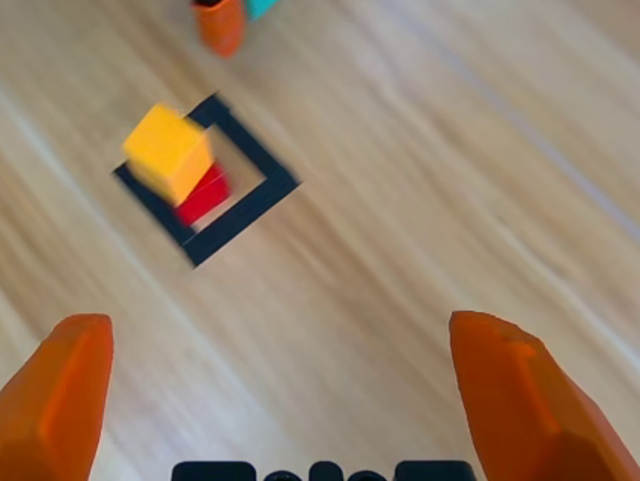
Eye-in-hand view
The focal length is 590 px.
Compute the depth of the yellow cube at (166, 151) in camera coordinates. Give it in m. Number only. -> 0.363
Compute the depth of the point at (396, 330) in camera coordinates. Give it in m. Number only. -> 0.416
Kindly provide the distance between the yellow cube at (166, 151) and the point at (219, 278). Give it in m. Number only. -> 0.103
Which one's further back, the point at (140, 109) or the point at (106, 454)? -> point at (140, 109)
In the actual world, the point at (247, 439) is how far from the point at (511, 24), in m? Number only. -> 0.379
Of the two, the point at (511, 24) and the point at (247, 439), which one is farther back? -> point at (511, 24)
